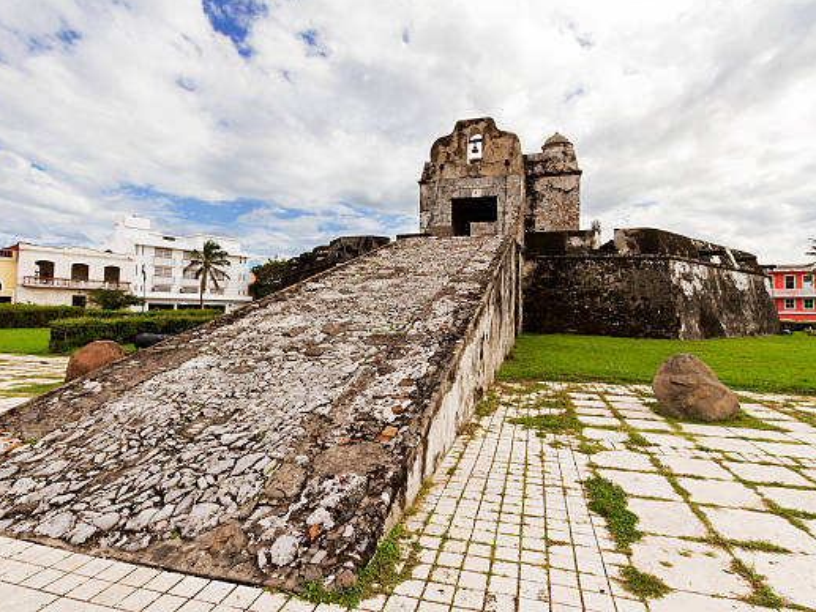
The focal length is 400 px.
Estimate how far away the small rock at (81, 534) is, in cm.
237.5
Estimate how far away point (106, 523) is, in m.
2.453
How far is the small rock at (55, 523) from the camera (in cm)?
243.8
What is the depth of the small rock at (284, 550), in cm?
217.0
